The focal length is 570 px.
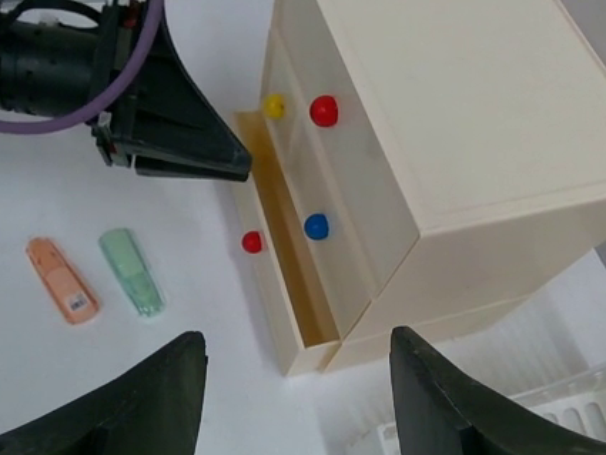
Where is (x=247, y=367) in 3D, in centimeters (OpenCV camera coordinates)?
(-4.6, 11.6, 46.3)

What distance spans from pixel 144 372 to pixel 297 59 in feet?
1.03

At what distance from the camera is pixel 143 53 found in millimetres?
333

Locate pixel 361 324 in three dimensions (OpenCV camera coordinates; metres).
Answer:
(0.039, 0.065, 0.372)

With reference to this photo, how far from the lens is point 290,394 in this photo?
45.8 cm

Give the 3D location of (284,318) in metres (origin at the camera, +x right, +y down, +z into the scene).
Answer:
(-0.014, 0.070, 0.427)

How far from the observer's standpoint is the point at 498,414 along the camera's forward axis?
0.09 m

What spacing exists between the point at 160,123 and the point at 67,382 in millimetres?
219

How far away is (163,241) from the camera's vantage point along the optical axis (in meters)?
0.51

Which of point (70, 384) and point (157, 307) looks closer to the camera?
point (70, 384)

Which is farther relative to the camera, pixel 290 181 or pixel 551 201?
pixel 290 181

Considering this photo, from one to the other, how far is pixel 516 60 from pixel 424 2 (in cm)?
6.7

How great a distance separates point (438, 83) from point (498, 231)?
0.09m

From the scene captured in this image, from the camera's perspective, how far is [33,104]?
34.9 cm

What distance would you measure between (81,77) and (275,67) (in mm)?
151

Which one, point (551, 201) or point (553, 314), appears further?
point (553, 314)

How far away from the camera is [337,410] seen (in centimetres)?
45.7

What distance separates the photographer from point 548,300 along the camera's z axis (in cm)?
54.4

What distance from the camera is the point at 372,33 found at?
0.33 meters

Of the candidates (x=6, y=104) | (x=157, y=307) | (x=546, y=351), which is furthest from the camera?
(x=546, y=351)

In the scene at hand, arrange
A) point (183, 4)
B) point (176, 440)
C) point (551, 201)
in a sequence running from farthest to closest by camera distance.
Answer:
point (183, 4) → point (551, 201) → point (176, 440)

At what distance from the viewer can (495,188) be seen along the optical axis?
288 mm

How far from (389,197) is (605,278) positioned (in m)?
0.39
